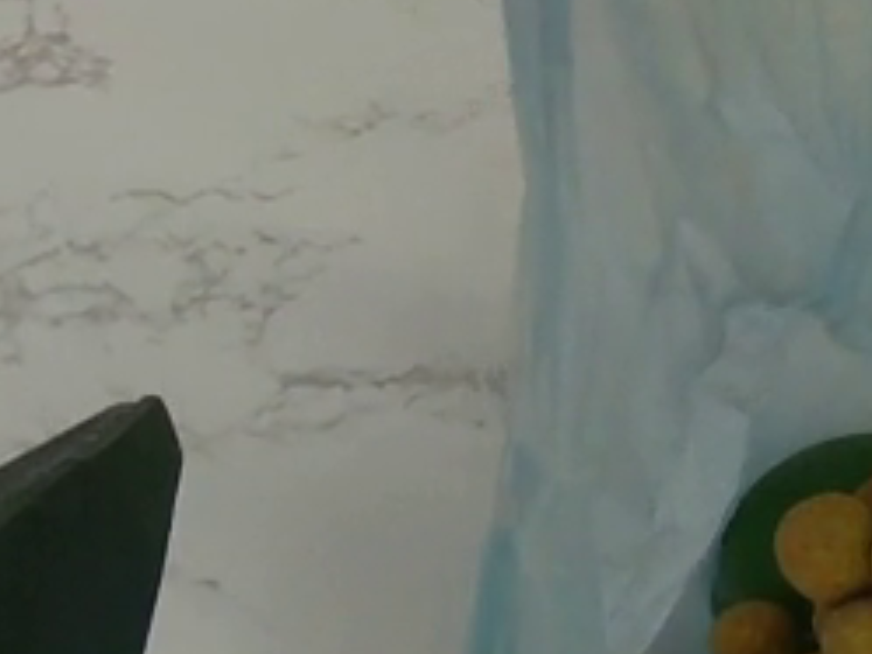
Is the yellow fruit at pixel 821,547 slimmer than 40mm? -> yes
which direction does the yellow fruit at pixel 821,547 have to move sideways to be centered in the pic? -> left
